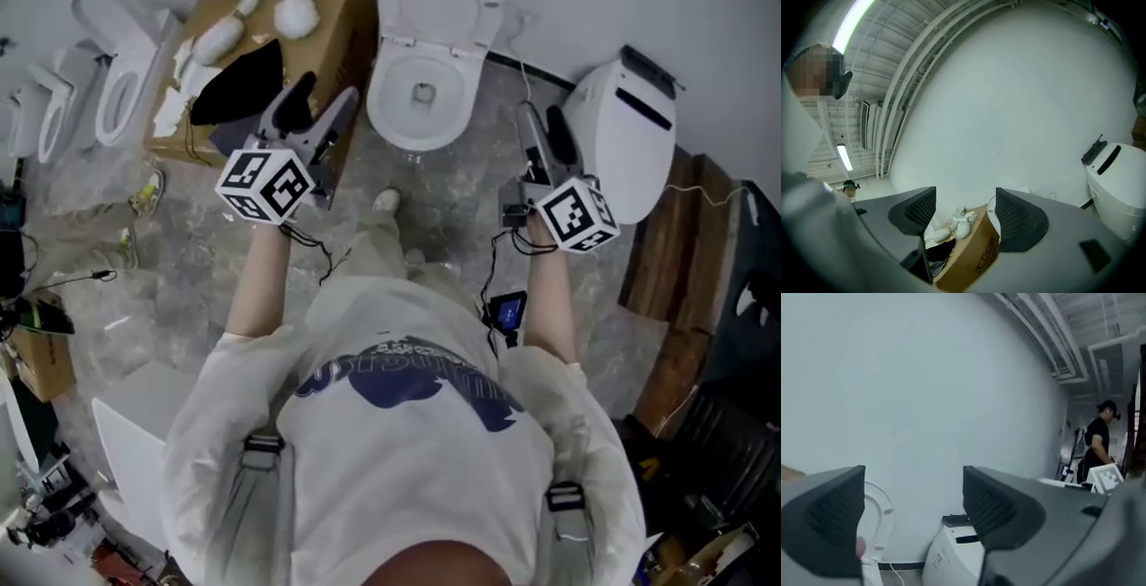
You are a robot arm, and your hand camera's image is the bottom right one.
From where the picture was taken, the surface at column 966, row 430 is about 114.2 cm away.
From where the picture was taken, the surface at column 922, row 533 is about 104.8 cm away.
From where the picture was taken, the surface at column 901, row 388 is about 76.1 cm away.
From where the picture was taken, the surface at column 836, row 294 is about 36.5 cm away.
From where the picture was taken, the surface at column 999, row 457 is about 146.0 cm away.
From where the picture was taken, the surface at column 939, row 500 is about 109.2 cm away.
